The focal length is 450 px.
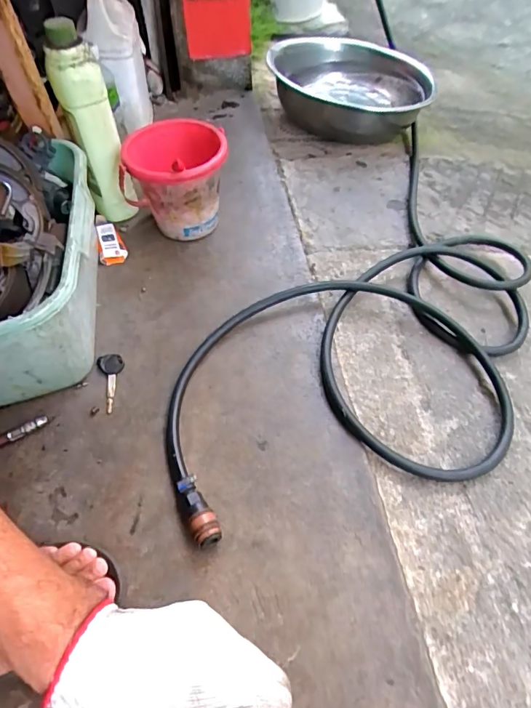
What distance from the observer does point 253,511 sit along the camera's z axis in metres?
0.47

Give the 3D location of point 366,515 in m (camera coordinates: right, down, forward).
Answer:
(0.104, 0.167, 0.461)

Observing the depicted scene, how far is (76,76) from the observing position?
0.58m

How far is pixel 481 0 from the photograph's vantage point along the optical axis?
2.04m

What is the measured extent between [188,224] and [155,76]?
0.47 meters

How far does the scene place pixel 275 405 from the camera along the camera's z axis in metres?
0.55

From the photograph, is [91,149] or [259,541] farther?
[91,149]

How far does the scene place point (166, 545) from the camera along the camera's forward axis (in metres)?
0.45

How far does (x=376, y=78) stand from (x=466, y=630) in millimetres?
1111

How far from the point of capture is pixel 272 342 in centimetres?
60.6

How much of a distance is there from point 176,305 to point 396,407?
332 millimetres

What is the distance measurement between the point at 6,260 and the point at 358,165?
672 millimetres

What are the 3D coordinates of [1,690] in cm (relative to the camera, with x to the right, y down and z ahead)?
(-22.7, 29.1, 38.6)

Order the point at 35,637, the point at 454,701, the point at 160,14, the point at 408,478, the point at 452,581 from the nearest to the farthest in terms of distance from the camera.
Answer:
1. the point at 35,637
2. the point at 454,701
3. the point at 452,581
4. the point at 408,478
5. the point at 160,14

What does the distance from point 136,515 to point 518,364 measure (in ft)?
1.76

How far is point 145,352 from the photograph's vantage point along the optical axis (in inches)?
23.71

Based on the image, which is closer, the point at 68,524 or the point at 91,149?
the point at 68,524

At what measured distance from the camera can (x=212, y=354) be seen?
23.21 inches

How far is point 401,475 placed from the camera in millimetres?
500

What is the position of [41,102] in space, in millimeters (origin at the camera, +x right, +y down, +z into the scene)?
(-287, -323, 574)

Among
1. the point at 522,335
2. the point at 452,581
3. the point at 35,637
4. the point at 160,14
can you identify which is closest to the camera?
the point at 35,637

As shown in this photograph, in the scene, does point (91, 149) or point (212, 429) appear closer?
point (212, 429)

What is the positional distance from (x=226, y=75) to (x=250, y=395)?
81.3 centimetres
